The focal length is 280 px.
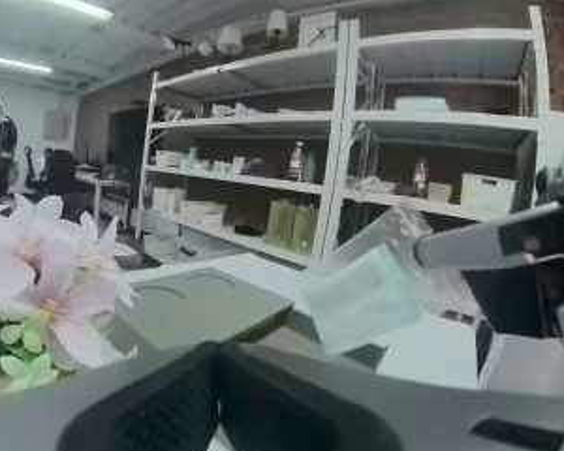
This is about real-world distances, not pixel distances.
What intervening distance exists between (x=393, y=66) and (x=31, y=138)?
6067 mm

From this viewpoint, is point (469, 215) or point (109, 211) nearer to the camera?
point (469, 215)

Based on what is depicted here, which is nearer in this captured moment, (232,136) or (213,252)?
(213,252)

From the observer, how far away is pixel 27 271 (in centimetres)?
9.6

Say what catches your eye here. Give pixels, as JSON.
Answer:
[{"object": "package", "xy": [384, 288]}]

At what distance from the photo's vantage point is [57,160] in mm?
3304

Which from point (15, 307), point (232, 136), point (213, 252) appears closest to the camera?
point (15, 307)

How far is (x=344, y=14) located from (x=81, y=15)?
3136 mm

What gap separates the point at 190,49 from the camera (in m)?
3.04

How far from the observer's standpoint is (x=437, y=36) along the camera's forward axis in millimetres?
1245

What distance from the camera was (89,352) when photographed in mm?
116

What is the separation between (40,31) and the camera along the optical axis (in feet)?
8.40

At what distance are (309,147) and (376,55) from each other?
874 mm

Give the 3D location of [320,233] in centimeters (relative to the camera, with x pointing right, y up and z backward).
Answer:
(21.5, -4.7, -161.8)

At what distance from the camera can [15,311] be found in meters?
0.10

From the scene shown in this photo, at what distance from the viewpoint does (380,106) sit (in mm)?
1977

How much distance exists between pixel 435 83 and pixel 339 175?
1.03 m

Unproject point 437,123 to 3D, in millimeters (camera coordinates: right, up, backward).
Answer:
(767, 477, -1314)
